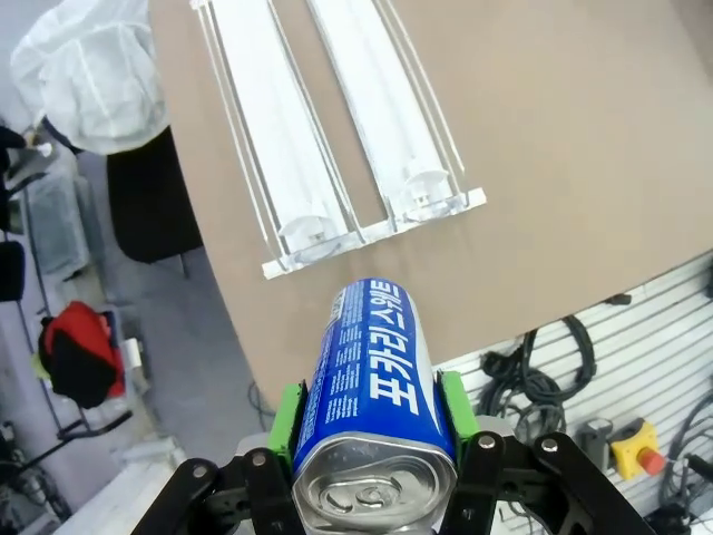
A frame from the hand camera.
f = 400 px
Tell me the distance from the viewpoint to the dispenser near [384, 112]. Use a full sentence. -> Relative to the camera, the dispenser near [384, 112] sits at a depth of 15.8 in.
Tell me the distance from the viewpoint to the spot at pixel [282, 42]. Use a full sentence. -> Relative to the camera, the spot at pixel [282, 42] sits at a depth of 15.8 in.
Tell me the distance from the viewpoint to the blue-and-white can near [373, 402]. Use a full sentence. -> Relative to the camera, the blue-and-white can near [373, 402] sits at a depth of 4.4 in.
